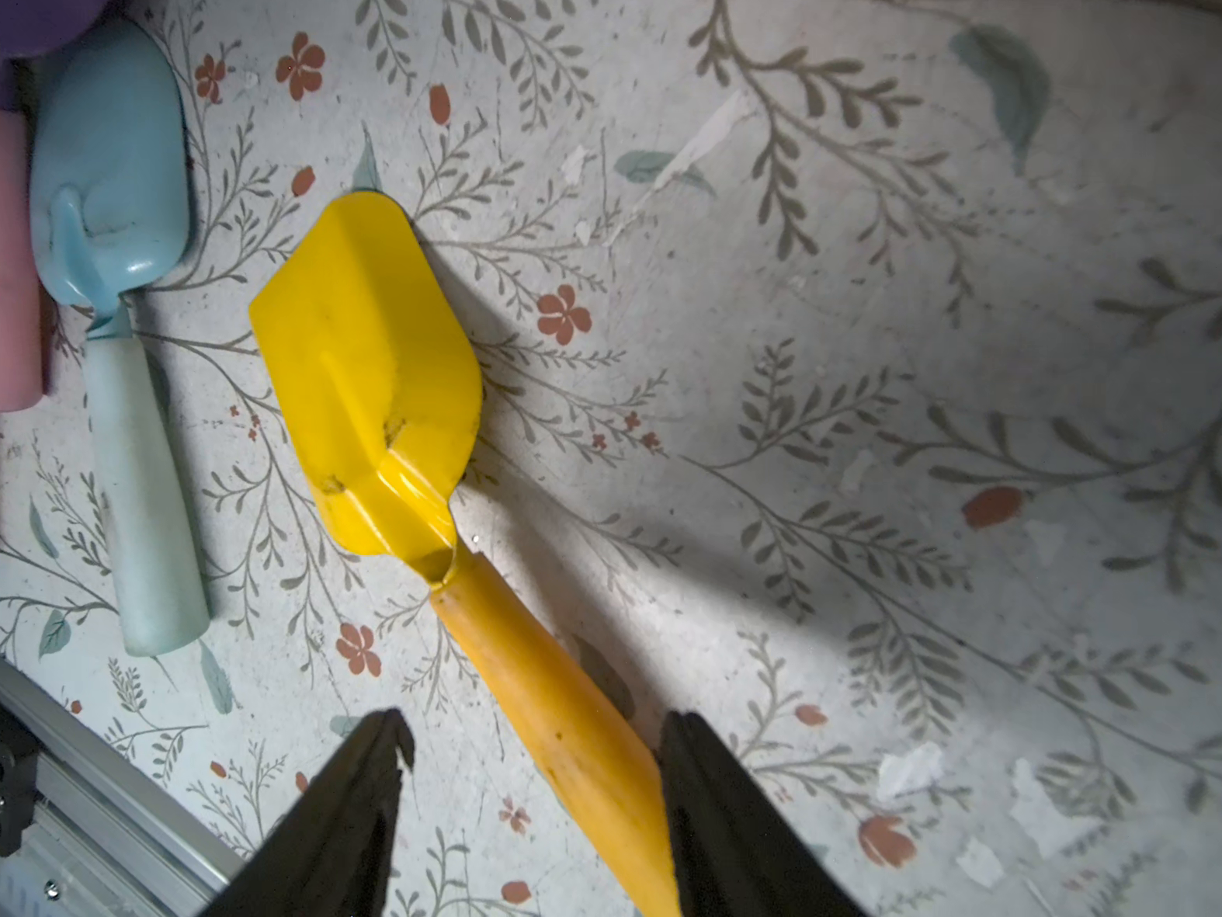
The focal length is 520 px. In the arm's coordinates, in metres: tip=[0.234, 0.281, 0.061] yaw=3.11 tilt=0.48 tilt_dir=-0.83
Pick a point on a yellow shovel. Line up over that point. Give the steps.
Yellow shovel: at (370, 362)
Where the gripper would land: (606, 613)
Gap right in the image ≈ -0.053 m
Gap up in the image ≈ 0.063 m
Image right, in the arm's axes = (cos(yaw), sin(yaw)) = (cos(3.11), sin(3.11)) = (-1.000, 0.032)
Image up, in the arm's axes = (-sin(yaw), cos(yaw)) = (-0.032, -1.000)
Move = gap right * image right + gap up * image up = -0.053 * (-1.000, 0.032) + 0.063 * (-0.032, -1.000) = (0.051, -0.065) m
New position = tip + move = (0.234, 0.281) + (0.051, -0.065) = (0.285, 0.216) m
Length of the move = sqrt(0.051^2 + (-0.065)^2) = 0.083 m
Lined up already (within 0.02 m)? 0.083 >= 0.02, so no
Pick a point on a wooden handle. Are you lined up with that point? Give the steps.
Wooden handle: at (593, 759)
Where the gripper would land: (606, 613)
Gap right in the image ≈ 0.003 m
Gap up in the image ≈ -0.022 m
Image right, in the arm's axes = (cos(yaw), sin(yaw)) = (cos(3.11), sin(3.11)) = (-1.000, 0.032)
Image up, in the arm's axes = (-sin(yaw), cos(yaw)) = (-0.032, -1.000)
Move = gap right * image right + gap up * image up = 0.003 * (-1.000, 0.032) + (-0.022) * (-0.032, -1.000) = (-0.002, 0.022) m
New position = tip + move = (0.234, 0.281) + (-0.002, 0.022) = (0.232, 0.303) m
Length of the move = sqrt((-0.002)^2 + 0.022^2) = 0.022 m
Lined up (within 0.02 m)? 0.022 >= 0.02, so no
